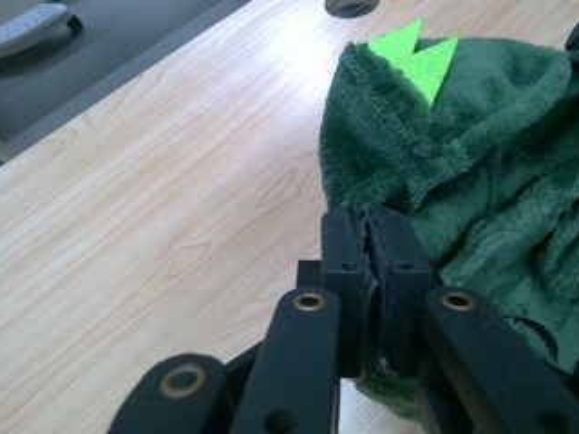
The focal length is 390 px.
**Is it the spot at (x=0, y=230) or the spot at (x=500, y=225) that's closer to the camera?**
the spot at (x=500, y=225)

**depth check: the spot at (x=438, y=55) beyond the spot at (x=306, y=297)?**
yep

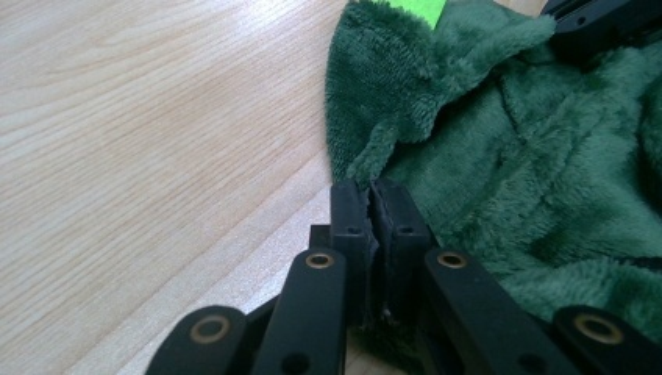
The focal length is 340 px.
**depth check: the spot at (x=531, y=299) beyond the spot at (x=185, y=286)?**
nope

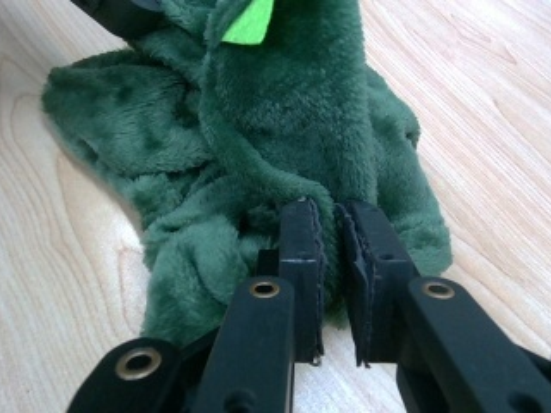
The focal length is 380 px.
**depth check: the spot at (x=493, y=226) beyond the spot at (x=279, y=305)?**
yep

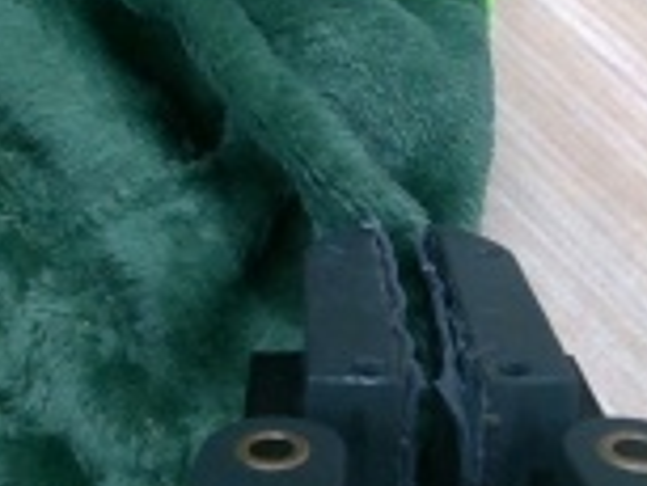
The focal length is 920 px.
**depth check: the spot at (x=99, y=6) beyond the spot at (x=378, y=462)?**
yep

